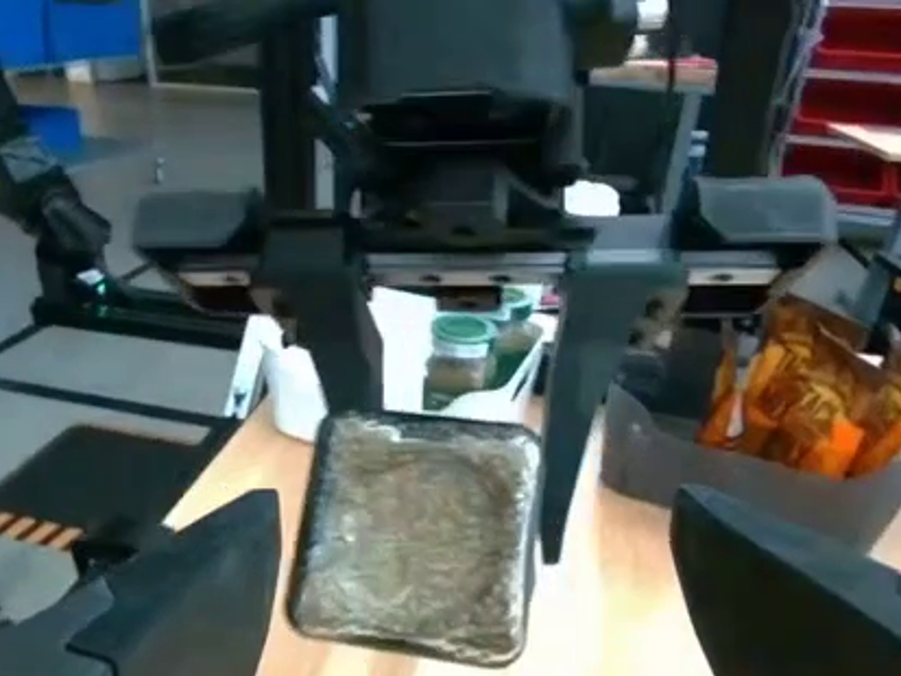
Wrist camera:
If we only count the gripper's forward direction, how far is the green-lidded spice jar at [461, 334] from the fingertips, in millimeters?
365 mm
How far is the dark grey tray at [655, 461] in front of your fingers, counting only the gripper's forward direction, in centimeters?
33.6 cm
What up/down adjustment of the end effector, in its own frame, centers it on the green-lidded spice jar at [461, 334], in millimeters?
Down 74 mm
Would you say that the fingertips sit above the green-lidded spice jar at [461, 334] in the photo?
No
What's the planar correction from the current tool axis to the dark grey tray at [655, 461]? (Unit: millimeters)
Right 157 mm, down 153 mm
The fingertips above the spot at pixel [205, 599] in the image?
Yes
